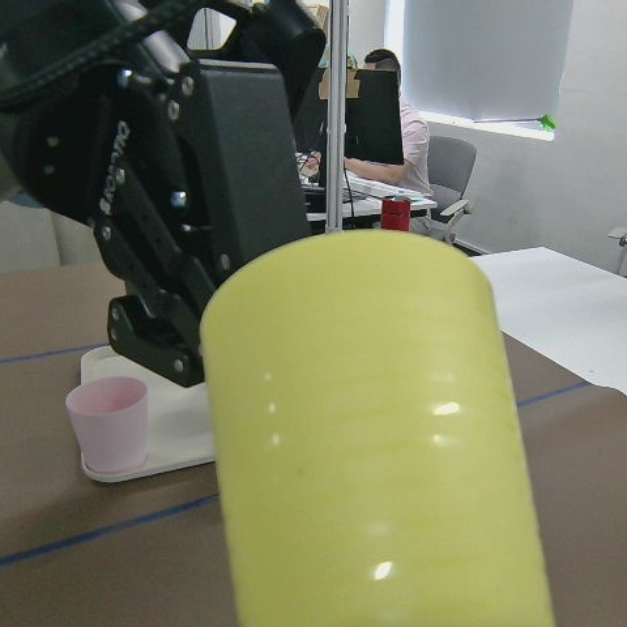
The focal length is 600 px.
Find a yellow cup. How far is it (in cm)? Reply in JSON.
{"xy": [372, 477], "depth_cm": 11.5}
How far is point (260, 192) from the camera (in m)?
0.19
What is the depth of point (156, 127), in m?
0.20
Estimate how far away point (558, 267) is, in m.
1.65
